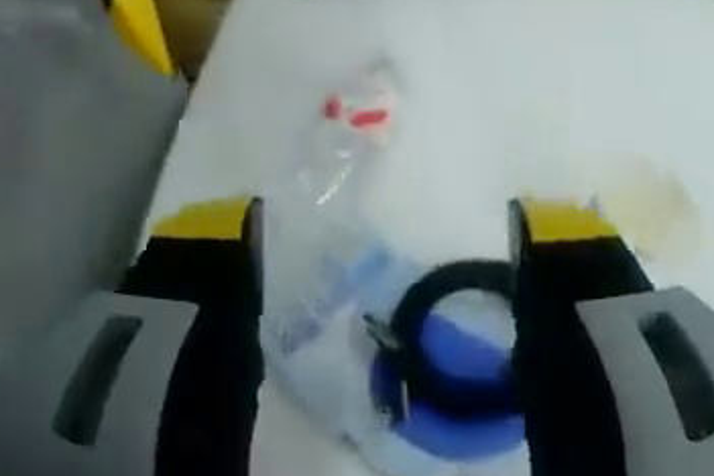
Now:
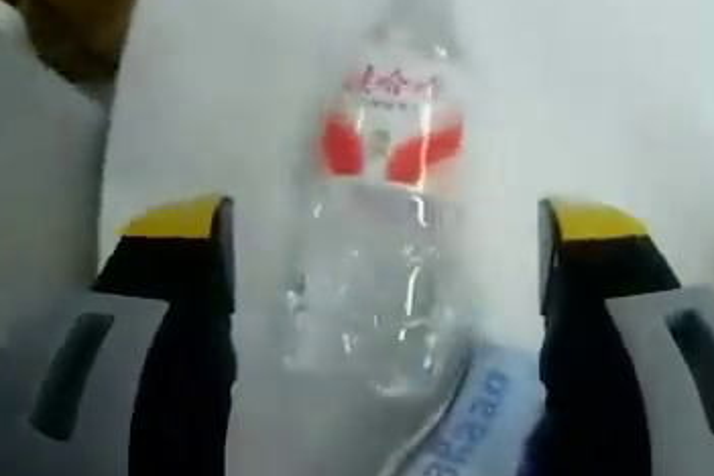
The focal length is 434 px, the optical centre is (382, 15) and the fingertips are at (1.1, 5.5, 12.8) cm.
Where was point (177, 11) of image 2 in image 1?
[234, 69]
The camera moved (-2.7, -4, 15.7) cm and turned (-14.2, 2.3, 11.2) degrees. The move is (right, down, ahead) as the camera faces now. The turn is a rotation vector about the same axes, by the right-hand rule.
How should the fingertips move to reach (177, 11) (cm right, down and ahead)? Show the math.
In image 1: (234, 69)
Lens distortion: too large to triangulate
Depth by eye ≈ 23.7 cm
Right of the camera ≈ -12.1 cm
Down from the camera ≈ -0.3 cm
Offset = (right, down, depth) - fingertips = (-12.1, -0.3, 23.7) - (1.1, 5.5, 12.8) = (-13.2, -5.8, 10.9) cm
Is that point where the fingertips would close? no
